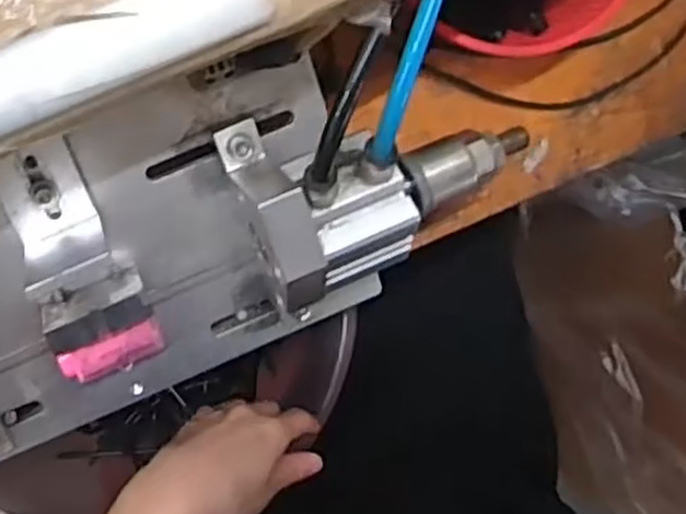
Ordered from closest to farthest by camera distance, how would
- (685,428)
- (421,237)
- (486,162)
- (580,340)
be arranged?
(486,162) < (421,237) < (685,428) < (580,340)

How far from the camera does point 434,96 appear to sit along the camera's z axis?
45.2cm

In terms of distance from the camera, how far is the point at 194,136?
37.7cm

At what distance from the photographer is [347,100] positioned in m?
0.313

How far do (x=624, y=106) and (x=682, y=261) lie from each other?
0.361 meters

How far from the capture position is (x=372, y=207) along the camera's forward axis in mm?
359

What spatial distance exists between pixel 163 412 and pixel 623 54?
0.430 m

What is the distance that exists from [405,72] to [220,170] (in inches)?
4.30

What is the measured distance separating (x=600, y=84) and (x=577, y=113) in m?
0.020

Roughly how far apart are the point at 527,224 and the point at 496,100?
62.7 cm

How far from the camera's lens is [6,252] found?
1.234 ft

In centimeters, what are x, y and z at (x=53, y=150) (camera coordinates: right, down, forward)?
(-13.1, -4.8, 35.2)

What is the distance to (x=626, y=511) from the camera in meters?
1.085

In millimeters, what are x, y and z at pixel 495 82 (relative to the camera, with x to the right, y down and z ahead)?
(82, -97, 460)

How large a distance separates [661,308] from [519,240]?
0.886ft

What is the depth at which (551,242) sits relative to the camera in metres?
1.030

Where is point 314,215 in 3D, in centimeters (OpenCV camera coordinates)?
(-1.3, -1.8, 34.7)

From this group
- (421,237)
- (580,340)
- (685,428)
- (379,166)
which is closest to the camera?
(379,166)

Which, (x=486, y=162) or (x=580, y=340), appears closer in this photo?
(x=486, y=162)

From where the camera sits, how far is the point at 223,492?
435 millimetres

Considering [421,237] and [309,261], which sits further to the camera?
[421,237]

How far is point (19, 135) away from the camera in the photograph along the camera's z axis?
0.273 metres

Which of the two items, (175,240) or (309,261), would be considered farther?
(175,240)
